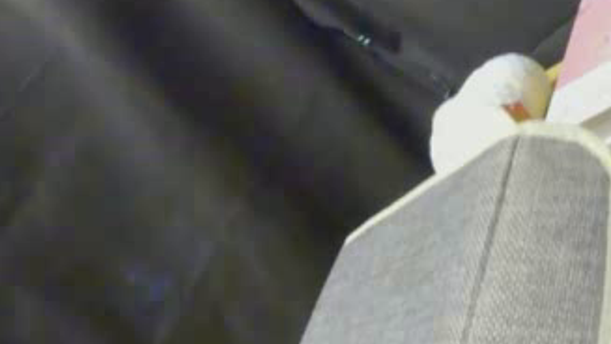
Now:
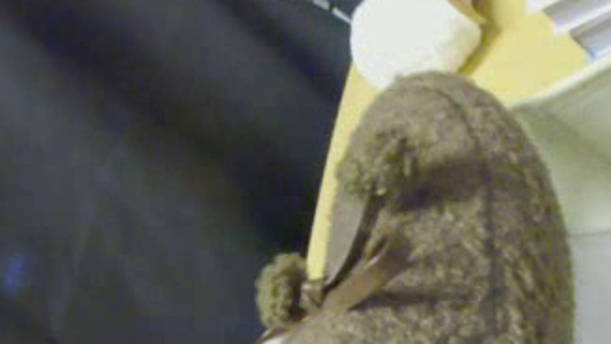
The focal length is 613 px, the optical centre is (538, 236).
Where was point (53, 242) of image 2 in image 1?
[166, 277]
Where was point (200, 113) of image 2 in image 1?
[316, 183]
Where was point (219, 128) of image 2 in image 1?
[331, 198]
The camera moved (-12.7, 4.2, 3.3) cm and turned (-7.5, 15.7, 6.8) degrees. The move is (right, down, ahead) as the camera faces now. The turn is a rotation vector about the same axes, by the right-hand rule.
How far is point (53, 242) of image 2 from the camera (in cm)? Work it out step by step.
Same point in image 1: (166, 277)
Lens distortion: too large to triangulate
Depth: about 52.3 cm
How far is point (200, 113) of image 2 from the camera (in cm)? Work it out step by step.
Same point in image 1: (316, 183)
Lens distortion: too large to triangulate
Depth: about 69.1 cm
